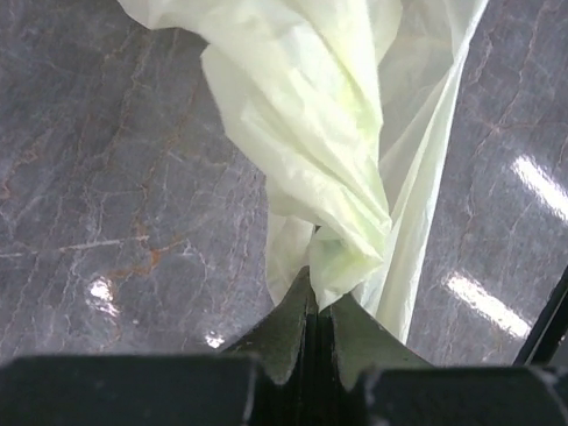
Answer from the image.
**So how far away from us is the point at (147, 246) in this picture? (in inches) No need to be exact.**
roughly 11 in

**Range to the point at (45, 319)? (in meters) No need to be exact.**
roughly 0.26 m

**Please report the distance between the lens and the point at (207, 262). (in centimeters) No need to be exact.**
roughly 29 cm

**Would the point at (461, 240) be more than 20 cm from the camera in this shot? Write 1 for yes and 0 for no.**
1

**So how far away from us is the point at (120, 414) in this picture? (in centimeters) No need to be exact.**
roughly 3 cm

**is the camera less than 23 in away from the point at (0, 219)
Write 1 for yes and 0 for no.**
1

